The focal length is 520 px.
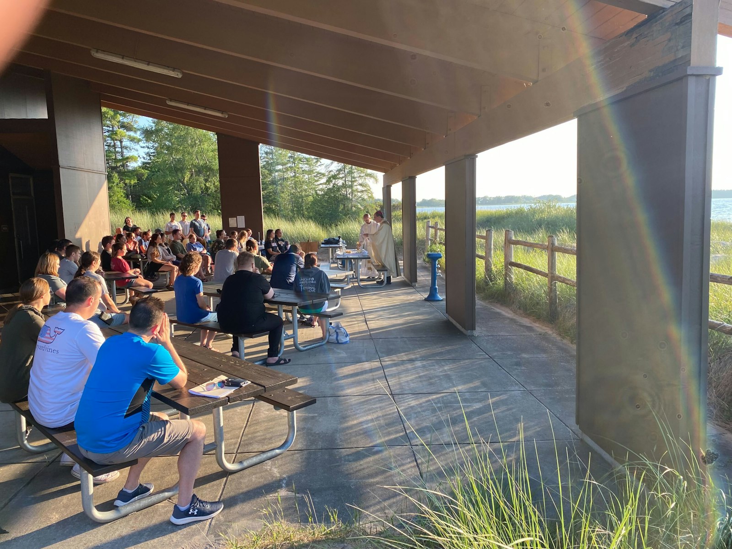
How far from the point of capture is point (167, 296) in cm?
1120

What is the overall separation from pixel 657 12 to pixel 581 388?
8.59 feet

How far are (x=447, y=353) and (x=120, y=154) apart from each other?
42954 millimetres

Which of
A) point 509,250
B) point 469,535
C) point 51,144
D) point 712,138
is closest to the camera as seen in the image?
point 469,535

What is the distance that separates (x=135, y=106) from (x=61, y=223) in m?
5.74

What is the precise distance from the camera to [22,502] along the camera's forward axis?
3318mm

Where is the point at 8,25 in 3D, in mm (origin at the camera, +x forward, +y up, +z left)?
(8719, 4141, 5947)

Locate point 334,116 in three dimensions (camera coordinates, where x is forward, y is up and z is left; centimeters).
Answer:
(1037, 312, 63)

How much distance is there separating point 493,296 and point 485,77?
502 cm

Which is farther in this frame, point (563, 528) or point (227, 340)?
point (227, 340)

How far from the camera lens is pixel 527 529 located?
7.90ft

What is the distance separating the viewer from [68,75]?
12.4 meters

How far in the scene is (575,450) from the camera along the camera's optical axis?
3848 millimetres

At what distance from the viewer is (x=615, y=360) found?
3619 millimetres

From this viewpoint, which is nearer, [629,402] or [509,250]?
[629,402]

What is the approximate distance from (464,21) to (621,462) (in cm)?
423

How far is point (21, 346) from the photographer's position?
11.9ft

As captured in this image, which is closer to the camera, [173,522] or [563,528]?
[563,528]

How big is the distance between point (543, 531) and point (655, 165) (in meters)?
2.21

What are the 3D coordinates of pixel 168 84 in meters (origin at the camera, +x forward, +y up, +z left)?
(11.13, 4.04, 4.21)

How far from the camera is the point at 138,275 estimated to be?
958 cm

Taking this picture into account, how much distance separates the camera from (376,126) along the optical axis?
34.6 ft

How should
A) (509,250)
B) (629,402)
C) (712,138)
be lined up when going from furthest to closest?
1. (509,250)
2. (629,402)
3. (712,138)
